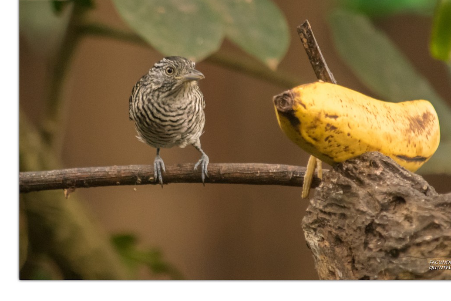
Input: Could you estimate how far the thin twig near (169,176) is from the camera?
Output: 64.8 cm from the camera.
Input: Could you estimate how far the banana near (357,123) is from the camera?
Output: 56.9 cm from the camera.
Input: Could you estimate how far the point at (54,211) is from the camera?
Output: 81.9 cm from the camera.
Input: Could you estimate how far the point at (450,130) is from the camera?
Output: 78.5 cm from the camera.
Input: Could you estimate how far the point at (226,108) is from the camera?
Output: 73.0 cm from the camera.
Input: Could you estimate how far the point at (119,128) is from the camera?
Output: 72.6 cm from the camera.
